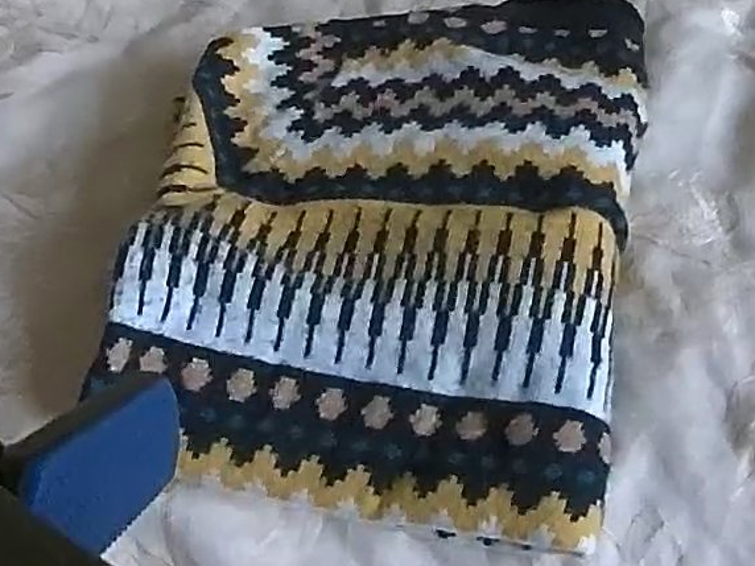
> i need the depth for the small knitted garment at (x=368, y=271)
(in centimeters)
about 36.0 cm
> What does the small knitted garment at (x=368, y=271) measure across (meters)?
about 0.183 m
